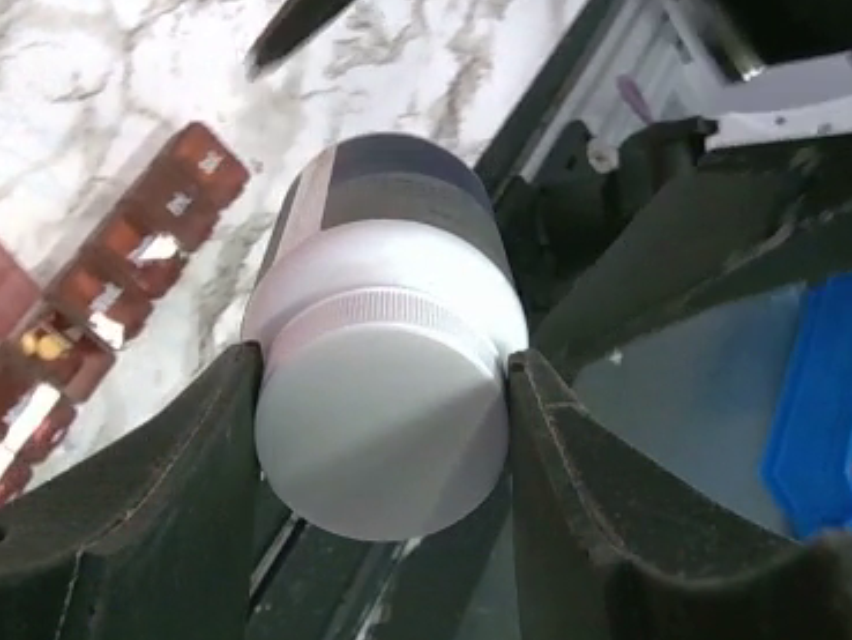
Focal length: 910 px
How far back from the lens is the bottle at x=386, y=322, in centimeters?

~12.9 cm

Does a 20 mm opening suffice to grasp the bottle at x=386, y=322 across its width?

No

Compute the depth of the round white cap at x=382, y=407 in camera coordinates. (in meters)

~0.133 m

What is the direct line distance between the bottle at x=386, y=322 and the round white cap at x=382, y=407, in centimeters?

~1.4 cm

